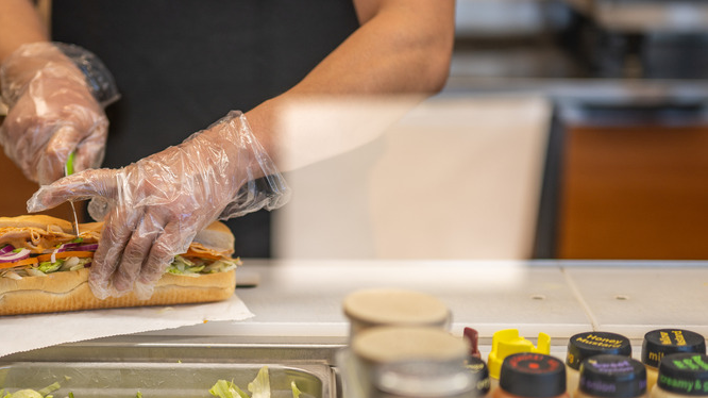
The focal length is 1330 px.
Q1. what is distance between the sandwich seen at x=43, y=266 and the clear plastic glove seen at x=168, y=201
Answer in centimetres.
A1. Around 13.5 centimetres

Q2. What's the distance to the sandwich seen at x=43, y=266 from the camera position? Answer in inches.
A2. Around 47.2 inches

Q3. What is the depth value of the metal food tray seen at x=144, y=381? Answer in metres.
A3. Around 1.121 metres

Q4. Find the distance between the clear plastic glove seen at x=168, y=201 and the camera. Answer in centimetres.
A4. Around 116.1 centimetres

